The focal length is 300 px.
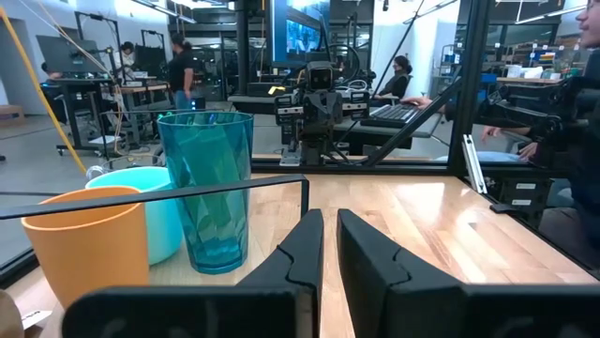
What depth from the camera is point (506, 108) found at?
2.426 feet

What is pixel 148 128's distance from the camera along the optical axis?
15.789 ft

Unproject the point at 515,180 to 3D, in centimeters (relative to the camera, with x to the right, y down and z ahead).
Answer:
(53.7, 2.3, 75.7)

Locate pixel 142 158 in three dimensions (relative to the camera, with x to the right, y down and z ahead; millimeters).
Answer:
(-2147, -181, 4062)

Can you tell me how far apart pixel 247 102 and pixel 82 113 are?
4339 millimetres

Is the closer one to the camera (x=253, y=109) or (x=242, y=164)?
(x=242, y=164)

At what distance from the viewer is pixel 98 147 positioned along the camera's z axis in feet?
13.695

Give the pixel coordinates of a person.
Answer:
(178, 61)

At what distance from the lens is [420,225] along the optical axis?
0.514 m

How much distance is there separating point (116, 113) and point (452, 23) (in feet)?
17.194

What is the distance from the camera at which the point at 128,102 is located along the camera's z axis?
14.824ft

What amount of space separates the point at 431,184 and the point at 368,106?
25.1 centimetres

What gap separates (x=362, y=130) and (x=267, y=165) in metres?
0.379

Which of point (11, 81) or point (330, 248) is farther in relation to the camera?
point (11, 81)

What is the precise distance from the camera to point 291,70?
4.147 feet

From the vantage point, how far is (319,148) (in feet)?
2.564

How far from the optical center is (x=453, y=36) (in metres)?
4.601

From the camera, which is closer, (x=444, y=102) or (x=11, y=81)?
(x=444, y=102)
